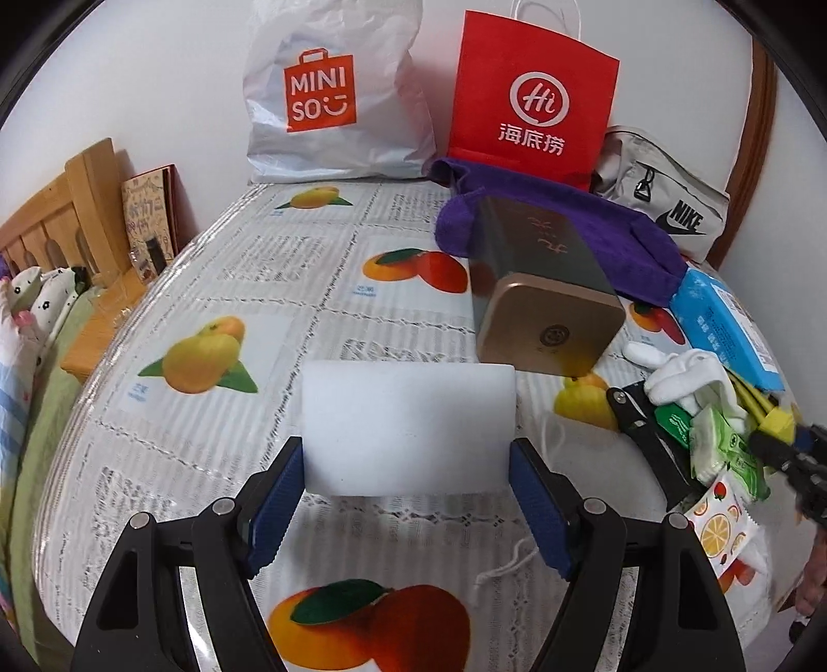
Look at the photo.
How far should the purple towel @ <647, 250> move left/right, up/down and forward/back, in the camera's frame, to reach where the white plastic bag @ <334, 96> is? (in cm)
43.6 cm left, 12.7 cm up, 10.0 cm back.
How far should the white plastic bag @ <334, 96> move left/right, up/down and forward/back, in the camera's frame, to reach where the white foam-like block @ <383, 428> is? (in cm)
7.3 cm right, 31.1 cm down, 14.7 cm back.
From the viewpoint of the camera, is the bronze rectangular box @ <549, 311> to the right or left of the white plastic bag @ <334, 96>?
Right.
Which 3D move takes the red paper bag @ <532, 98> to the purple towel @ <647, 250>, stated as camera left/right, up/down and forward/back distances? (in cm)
18.8 cm right, 18.8 cm down, 5.9 cm forward.
